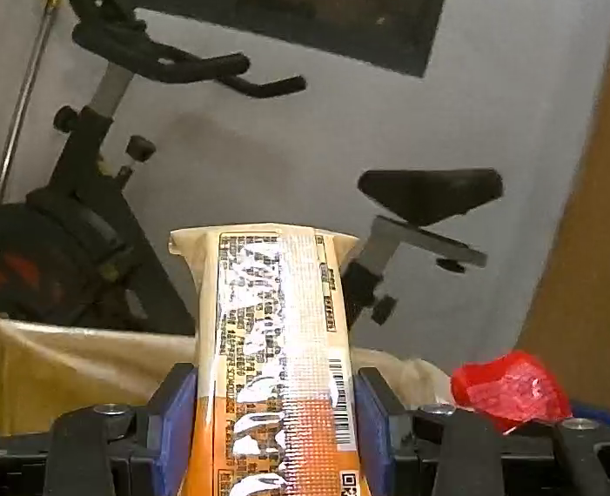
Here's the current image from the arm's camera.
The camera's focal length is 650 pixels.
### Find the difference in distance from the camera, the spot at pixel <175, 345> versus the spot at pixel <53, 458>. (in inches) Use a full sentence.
Relative to the spot at pixel <53, 458>, the spot at pixel <175, 345> is further back by 11.2 inches.

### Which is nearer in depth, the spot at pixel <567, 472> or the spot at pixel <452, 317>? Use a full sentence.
Depth-wise, of the spot at pixel <567, 472> and the spot at pixel <452, 317>, the nearer is the spot at pixel <567, 472>.

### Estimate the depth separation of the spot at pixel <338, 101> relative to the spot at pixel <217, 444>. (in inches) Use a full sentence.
With the spot at pixel <217, 444> set to zero depth, the spot at pixel <338, 101> sits at 45.6 inches.

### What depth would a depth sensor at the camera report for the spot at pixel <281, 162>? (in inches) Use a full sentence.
The z-distance from the camera to the spot at pixel <281, 162> is 52.6 inches.

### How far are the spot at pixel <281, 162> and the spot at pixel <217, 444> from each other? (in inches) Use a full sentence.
The 3D distance between the spot at pixel <281, 162> and the spot at pixel <217, 444> comes to 48.2 inches.

